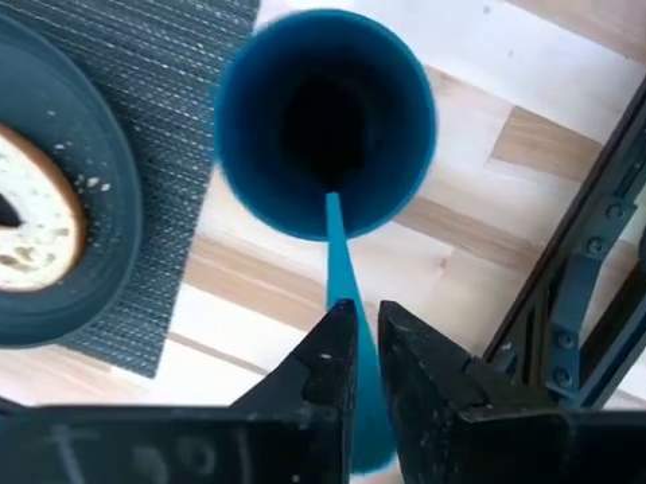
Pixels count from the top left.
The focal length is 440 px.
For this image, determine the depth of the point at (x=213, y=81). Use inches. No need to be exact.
I'd say 10 inches.
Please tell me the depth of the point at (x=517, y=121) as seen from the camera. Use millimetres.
237 millimetres from the camera.
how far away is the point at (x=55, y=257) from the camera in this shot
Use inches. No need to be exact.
It's roughly 10 inches from the lens.
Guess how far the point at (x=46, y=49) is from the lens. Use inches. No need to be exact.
That's 9 inches.
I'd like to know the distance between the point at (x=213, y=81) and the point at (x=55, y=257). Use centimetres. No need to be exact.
Around 14 centimetres.
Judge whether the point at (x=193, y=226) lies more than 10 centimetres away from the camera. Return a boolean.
True
